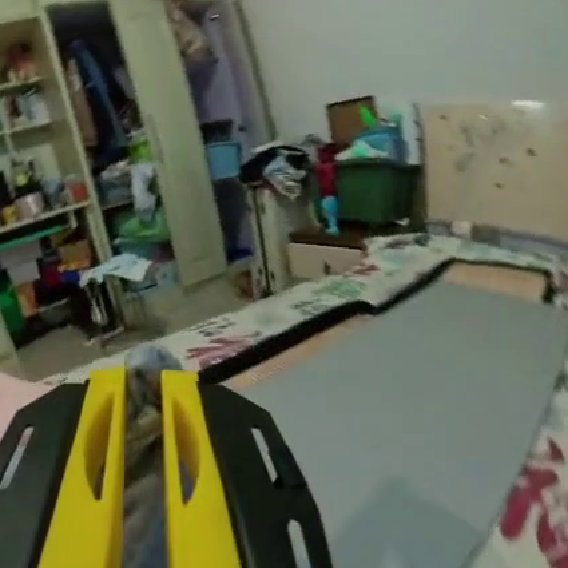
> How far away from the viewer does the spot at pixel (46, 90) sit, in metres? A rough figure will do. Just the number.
3.04
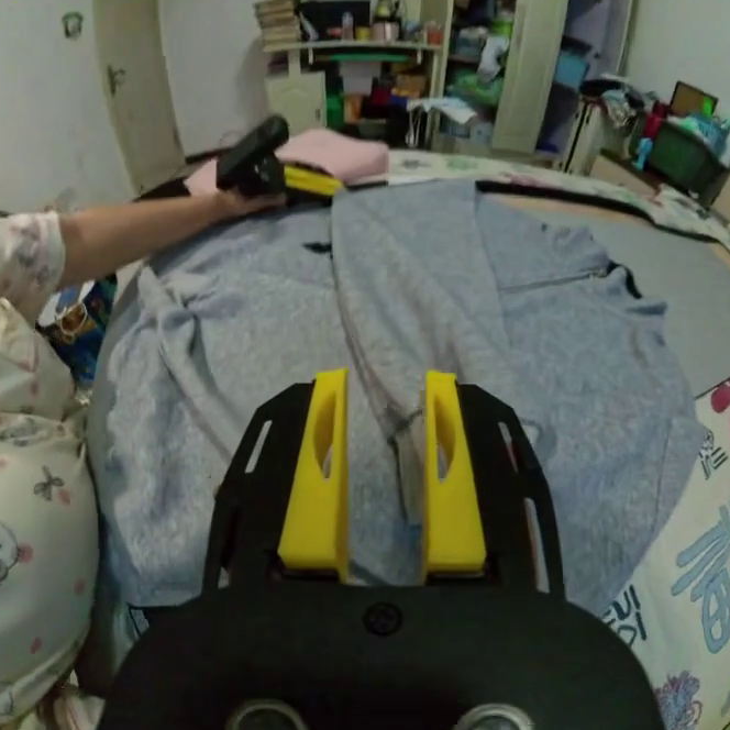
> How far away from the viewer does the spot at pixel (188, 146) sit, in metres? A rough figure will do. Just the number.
3.09
